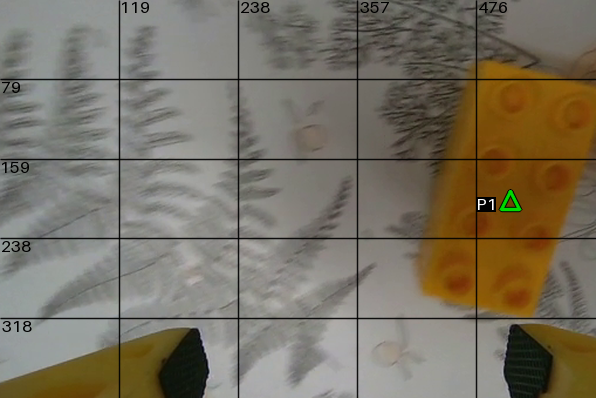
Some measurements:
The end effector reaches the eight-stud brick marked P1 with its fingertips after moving 40 mm right, 16 mm up and 34 mm forward.
